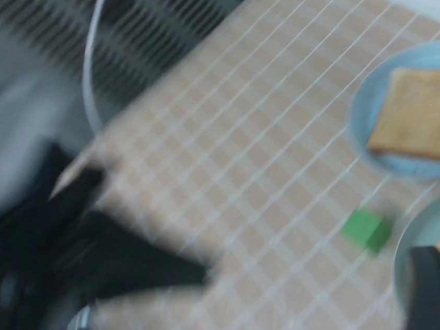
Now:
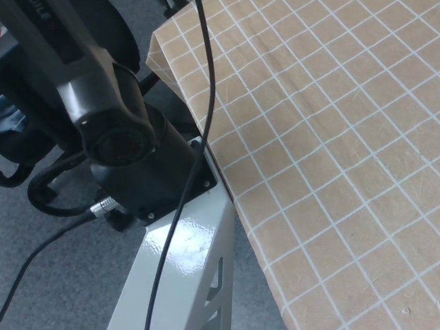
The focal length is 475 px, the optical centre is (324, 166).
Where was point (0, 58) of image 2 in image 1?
out of view
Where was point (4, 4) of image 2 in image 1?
moved
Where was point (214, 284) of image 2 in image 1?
out of view
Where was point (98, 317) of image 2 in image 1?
out of view
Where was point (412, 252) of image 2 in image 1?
out of view
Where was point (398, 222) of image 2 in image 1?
out of view
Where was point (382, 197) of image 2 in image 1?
out of view
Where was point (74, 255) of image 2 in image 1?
out of view
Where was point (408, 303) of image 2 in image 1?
out of view
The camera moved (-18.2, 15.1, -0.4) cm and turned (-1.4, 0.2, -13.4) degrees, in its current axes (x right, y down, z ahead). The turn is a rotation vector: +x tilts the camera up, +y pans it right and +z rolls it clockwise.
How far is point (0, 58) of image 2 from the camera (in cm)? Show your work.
In image 1: out of view, so can't triangulate
Estimated depth ≈ 102.5 cm
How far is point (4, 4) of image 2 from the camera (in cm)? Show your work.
In image 1: it moved, so can't triangulate
Estimated depth ≈ 34.2 cm
